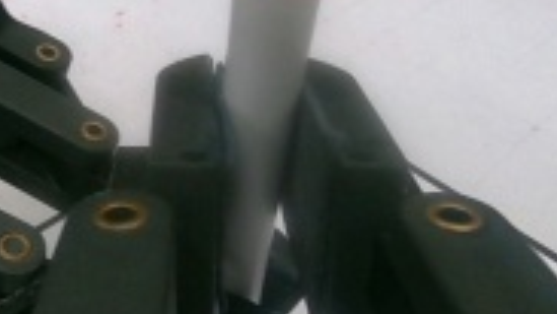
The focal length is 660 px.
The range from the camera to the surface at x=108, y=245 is 64 millimeters.
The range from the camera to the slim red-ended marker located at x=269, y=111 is 89 millimeters.
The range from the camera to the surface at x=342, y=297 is 82 millimeters.
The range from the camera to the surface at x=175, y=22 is 353 millimeters.
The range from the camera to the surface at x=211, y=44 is 340 millimeters.
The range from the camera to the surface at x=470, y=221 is 73 millimeters.
